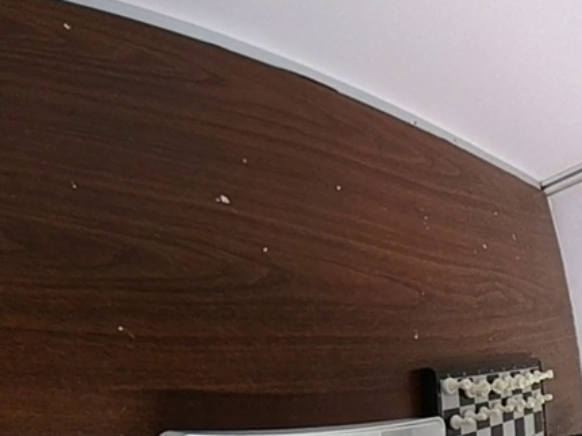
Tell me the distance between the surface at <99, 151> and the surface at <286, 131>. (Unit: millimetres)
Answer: 195 millimetres or so.
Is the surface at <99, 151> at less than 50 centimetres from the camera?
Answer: yes
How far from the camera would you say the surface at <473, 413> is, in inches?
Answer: About 17.7 inches from the camera.
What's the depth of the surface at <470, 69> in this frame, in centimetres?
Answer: Roughly 55.2 centimetres from the viewpoint.
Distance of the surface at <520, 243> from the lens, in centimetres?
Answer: It's about 69.8 centimetres away.
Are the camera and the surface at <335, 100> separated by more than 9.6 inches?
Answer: yes
